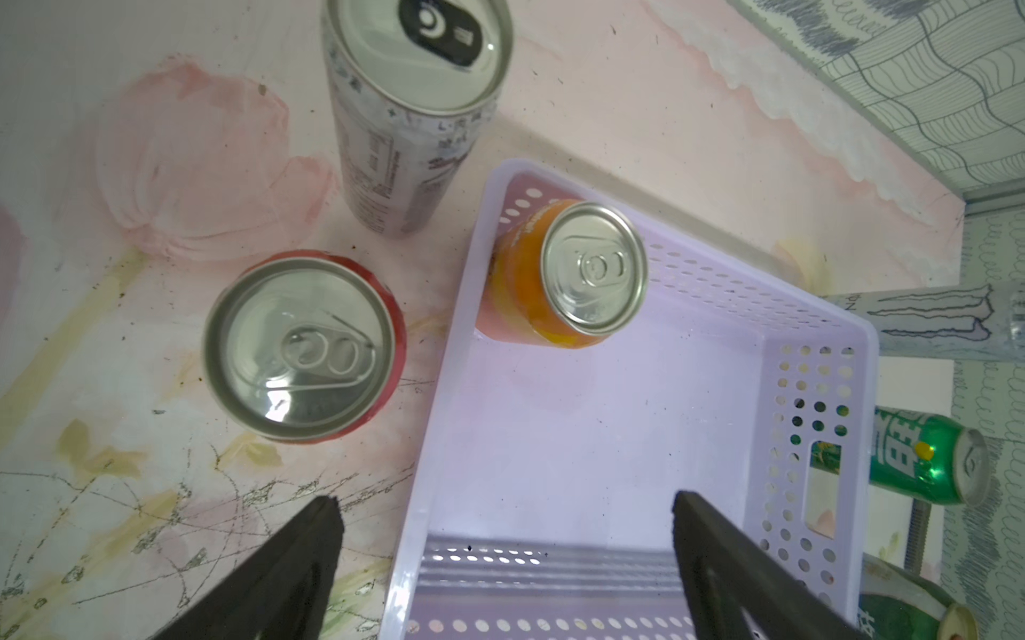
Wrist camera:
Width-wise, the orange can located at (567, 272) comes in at 7.4 cm.
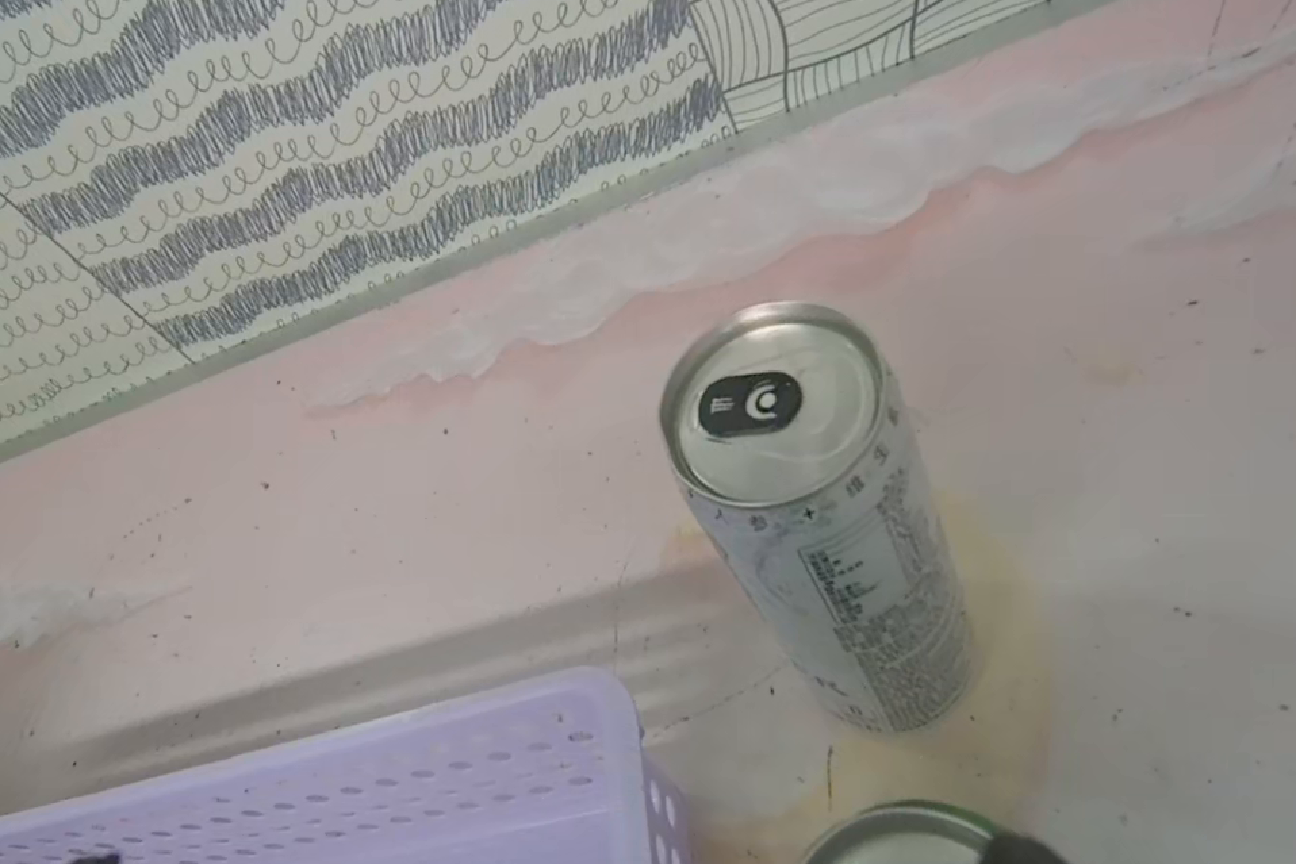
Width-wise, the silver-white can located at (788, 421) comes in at 4.9 cm.
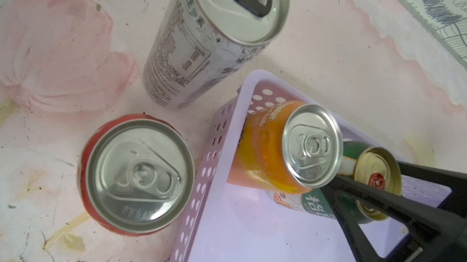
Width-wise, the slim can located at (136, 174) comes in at 5.8 cm.
